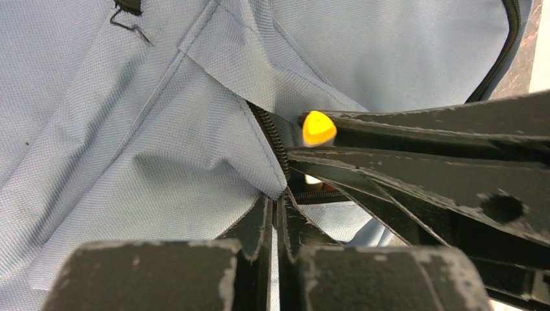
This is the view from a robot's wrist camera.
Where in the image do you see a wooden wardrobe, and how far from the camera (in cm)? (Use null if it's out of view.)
null
